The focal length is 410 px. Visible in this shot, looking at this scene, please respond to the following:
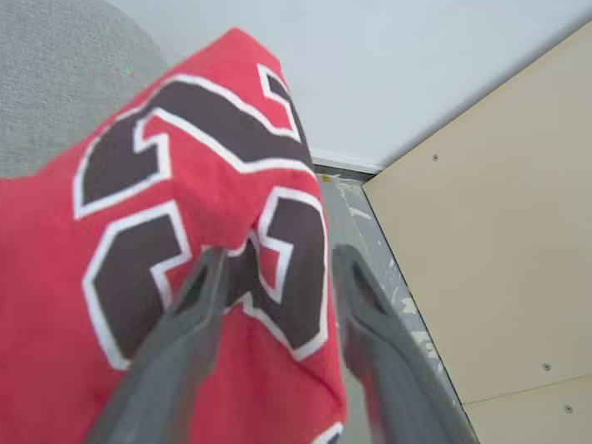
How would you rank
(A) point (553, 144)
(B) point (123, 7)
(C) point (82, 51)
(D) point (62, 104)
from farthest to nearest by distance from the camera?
(A) point (553, 144)
(B) point (123, 7)
(C) point (82, 51)
(D) point (62, 104)

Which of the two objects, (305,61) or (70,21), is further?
(305,61)

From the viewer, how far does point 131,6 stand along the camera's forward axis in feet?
1.480

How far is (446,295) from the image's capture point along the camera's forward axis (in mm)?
806

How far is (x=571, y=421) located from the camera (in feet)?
1.826

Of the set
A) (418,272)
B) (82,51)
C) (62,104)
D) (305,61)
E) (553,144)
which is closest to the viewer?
(62,104)

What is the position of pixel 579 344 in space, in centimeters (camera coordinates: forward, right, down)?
(57.5, 41.3, 17.9)

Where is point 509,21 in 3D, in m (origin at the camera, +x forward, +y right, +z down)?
(0.640, 0.330, -0.310)

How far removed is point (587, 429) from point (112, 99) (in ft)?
2.304

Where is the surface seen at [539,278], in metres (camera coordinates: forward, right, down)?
(0.638, 0.387, 0.090)

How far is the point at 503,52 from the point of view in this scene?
69.8 cm

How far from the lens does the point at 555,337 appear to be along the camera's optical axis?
0.601m

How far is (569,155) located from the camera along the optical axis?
0.633 m

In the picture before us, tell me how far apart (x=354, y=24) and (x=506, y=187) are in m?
0.397

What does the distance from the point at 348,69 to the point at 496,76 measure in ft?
1.026

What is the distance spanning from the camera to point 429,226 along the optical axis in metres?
0.872

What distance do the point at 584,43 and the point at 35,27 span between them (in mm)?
768

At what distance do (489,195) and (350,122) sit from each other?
295 millimetres

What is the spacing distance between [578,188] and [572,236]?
0.074m

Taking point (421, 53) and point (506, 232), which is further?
point (506, 232)

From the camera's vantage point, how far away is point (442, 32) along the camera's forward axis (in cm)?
62.3

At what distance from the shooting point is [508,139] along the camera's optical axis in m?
0.760

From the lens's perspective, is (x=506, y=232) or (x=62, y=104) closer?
(x=62, y=104)
